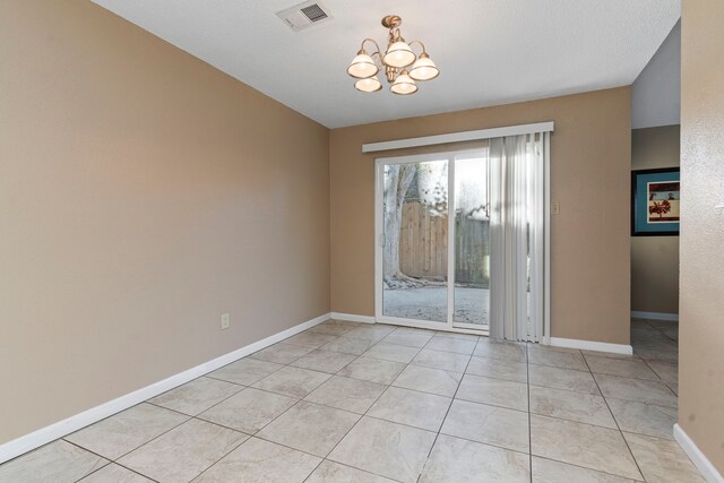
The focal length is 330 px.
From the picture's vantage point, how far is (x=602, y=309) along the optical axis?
3205 millimetres

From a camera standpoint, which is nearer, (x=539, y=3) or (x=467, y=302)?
(x=539, y=3)

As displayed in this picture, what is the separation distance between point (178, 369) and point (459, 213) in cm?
314

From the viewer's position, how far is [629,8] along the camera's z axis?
2.05 metres

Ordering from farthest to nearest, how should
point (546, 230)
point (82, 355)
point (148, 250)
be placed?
point (546, 230), point (148, 250), point (82, 355)

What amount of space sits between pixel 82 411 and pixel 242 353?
1.24m

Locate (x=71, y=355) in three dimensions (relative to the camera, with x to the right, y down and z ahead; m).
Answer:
(-1.68, 0.66, 1.90)

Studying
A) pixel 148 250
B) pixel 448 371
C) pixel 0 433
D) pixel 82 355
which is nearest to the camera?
pixel 0 433

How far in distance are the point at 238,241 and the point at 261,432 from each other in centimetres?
166

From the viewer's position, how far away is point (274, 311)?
3465mm

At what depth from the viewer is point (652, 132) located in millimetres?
4352

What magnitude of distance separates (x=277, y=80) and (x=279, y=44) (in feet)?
1.97

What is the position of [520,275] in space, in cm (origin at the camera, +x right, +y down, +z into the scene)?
(166, 35, 343)

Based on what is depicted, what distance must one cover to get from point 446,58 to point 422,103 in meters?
0.88

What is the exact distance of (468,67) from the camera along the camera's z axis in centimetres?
276

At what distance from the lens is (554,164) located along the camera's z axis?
334 cm

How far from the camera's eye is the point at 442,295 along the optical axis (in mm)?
3936

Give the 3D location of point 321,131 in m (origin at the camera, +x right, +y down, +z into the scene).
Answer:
(-0.52, -1.43, 4.27)

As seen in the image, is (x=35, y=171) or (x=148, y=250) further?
(x=148, y=250)

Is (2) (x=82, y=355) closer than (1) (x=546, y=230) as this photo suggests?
Yes

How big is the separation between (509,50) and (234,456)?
127 inches

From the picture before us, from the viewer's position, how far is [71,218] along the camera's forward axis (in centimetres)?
190

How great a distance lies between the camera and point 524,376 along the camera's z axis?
8.68 feet
